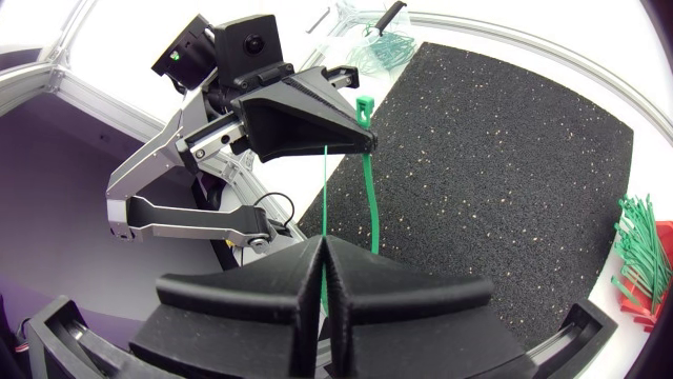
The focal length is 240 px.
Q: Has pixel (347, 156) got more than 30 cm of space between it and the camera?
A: yep
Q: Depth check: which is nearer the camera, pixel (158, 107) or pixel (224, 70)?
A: Between pixel (158, 107) and pixel (224, 70), the lens is nearest to pixel (224, 70).
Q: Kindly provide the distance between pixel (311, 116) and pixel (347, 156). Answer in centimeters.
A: The straight-line distance between pixel (311, 116) and pixel (347, 156) is 43.1 cm.
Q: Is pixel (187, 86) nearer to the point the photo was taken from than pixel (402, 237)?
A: yep
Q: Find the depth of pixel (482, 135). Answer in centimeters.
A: The camera depth at pixel (482, 135) is 38.0 cm.
